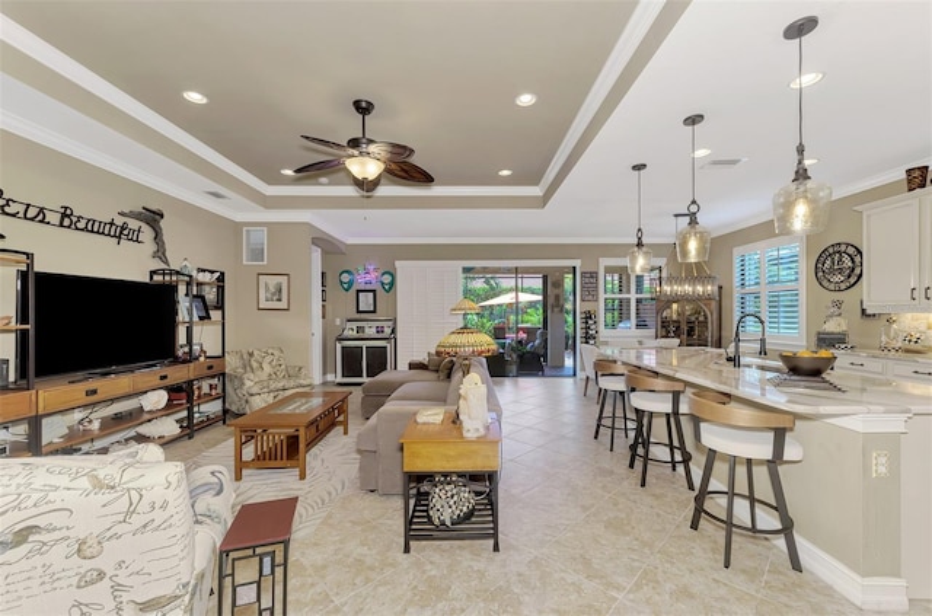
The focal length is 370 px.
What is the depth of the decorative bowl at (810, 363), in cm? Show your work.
Opposite edges: (779, 357), (835, 361)
Actual span: about 32.6 cm
Span in the image = sqrt((835 - 779)^2 + (361 - 357)^2) = 56 px
Depth = focal length * actual span / span in the image = 370 * 32.6 / 56 = 215.4 cm
